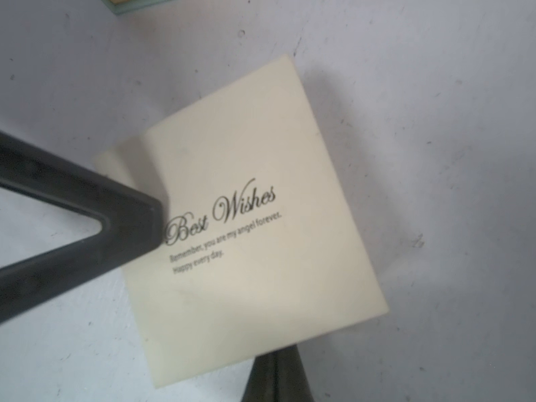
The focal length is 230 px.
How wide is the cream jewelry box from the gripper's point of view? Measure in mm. About 83mm, judging by the image.
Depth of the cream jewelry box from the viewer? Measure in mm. 75mm.
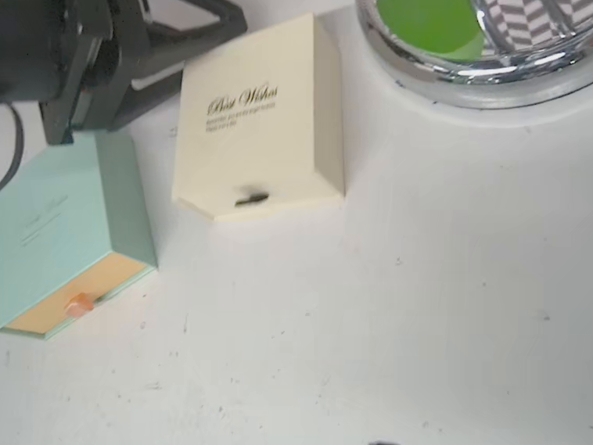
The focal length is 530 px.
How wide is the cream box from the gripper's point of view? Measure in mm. About 88mm, judging by the image.
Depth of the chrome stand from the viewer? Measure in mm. 205mm.
